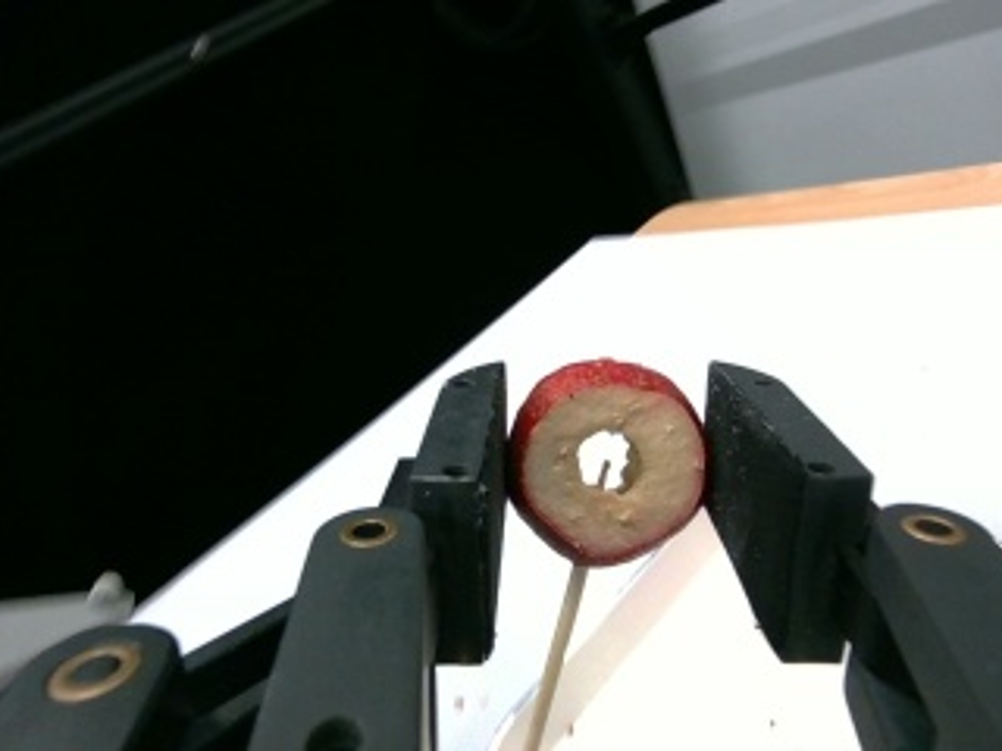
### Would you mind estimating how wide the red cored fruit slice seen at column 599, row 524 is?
2.3 cm

